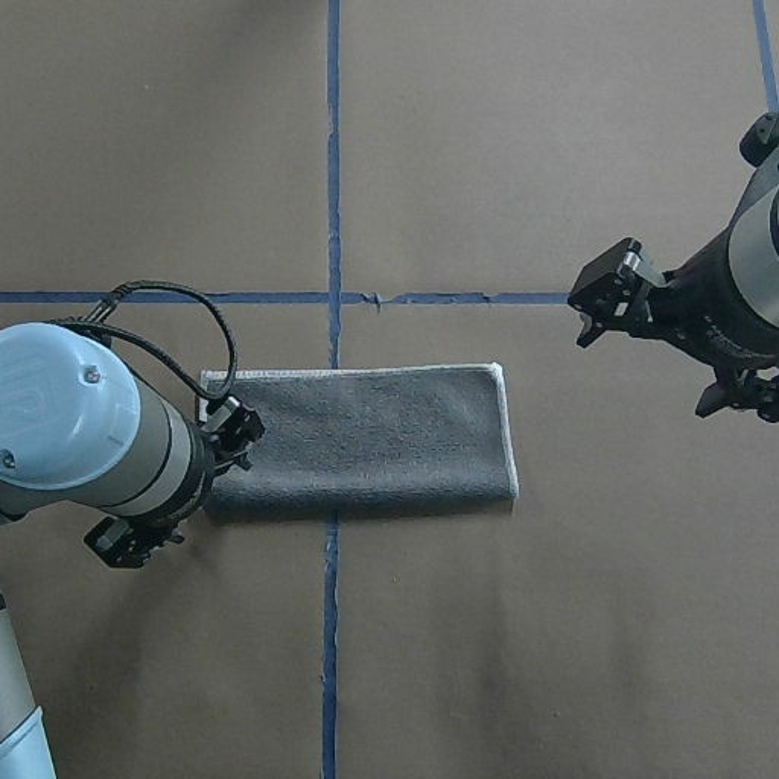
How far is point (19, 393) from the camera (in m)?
0.486
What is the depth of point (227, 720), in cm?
77.7
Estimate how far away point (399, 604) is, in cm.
80.6
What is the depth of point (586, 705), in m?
0.785
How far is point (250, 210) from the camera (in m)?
0.930
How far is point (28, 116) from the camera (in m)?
0.959
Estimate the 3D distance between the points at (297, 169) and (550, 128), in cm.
23.2
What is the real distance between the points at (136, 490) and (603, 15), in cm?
69.8
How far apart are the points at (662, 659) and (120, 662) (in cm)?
40.3
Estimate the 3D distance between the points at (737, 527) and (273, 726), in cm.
38.7
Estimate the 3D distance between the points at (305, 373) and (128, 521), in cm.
21.8
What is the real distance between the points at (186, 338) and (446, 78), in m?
0.349
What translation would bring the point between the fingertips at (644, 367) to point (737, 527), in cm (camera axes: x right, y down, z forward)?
10.4, 11.8, 11.9
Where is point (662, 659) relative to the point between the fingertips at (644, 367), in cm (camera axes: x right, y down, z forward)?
3.6, 21.3, 8.4
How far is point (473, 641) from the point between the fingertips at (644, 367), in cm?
24.2
